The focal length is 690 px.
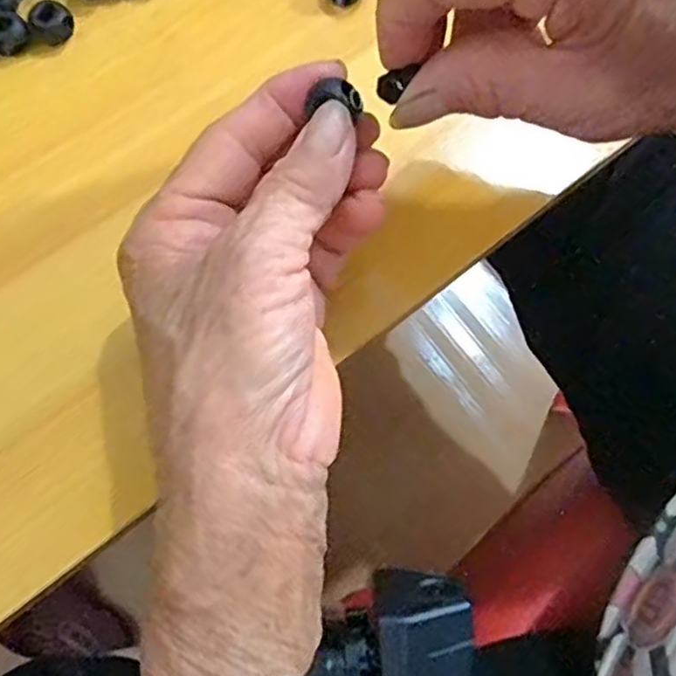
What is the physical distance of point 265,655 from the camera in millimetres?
182

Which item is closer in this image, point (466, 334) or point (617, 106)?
point (617, 106)

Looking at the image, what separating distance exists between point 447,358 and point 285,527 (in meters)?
0.600

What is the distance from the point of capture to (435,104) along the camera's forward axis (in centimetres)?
20.0

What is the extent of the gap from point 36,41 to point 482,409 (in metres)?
0.594

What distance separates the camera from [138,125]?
278mm

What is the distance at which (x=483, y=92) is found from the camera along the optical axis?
0.626 feet

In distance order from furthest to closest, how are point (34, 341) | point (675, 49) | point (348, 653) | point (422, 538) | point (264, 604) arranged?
point (422, 538)
point (34, 341)
point (348, 653)
point (264, 604)
point (675, 49)

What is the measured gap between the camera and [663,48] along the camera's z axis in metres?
0.161

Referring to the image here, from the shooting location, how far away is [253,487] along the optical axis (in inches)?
6.97

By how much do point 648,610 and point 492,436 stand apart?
467 millimetres

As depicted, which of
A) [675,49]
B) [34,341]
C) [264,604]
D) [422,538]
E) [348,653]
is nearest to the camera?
[675,49]

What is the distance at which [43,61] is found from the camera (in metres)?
0.280

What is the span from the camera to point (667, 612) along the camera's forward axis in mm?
276

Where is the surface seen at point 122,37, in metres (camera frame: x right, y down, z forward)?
(-0.092, -0.129, 0.284)

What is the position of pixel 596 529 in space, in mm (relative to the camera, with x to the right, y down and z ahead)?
(157, 116, 429)

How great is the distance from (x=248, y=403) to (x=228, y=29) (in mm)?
188

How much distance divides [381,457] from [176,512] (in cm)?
57.4

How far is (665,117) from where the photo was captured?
7.00 inches

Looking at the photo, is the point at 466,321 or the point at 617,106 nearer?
the point at 617,106

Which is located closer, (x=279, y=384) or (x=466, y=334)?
(x=279, y=384)

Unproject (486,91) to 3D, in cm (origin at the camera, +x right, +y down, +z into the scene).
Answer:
(4.2, -7.0, 19.0)
